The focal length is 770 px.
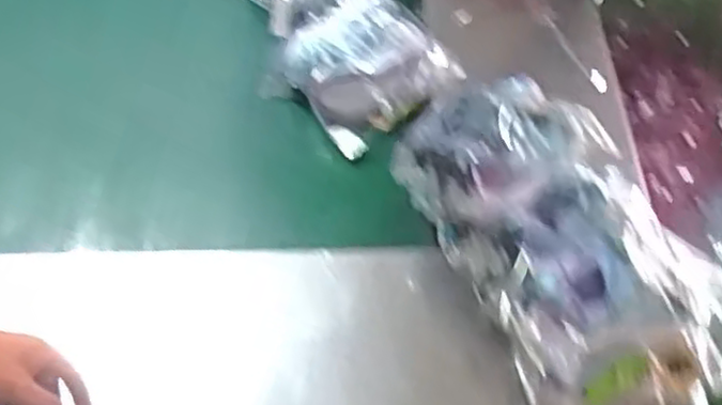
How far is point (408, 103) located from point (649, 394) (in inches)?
18.51

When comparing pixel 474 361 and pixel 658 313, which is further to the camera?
pixel 474 361

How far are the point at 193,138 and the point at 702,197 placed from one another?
84.2 centimetres

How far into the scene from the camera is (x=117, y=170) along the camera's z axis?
3.590 feet

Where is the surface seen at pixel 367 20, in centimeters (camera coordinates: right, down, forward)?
(0.9, -24.4, 105.1)

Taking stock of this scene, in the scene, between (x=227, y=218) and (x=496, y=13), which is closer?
(x=227, y=218)

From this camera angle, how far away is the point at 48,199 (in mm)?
1076

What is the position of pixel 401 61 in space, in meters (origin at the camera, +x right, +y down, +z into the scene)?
(0.053, -0.184, 1.014)

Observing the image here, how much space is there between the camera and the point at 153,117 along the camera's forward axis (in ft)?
3.645

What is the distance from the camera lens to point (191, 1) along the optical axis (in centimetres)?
123.7

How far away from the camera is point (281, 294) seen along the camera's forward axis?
82.2 cm

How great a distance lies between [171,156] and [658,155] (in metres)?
0.840

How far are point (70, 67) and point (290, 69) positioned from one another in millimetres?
359

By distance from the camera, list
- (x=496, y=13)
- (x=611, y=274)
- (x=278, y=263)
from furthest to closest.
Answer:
(x=496, y=13)
(x=278, y=263)
(x=611, y=274)

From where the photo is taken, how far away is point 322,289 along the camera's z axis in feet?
2.718

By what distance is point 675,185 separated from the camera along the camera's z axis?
1.340 meters

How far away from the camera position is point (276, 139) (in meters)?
1.055

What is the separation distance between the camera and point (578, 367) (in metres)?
0.631

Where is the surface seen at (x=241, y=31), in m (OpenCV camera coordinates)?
(-0.175, -0.250, 1.151)

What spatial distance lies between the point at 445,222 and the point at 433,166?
81 millimetres

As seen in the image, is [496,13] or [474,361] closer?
[474,361]

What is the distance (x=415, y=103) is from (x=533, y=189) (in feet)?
1.000

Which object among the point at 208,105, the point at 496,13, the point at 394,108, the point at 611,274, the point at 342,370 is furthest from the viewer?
the point at 496,13
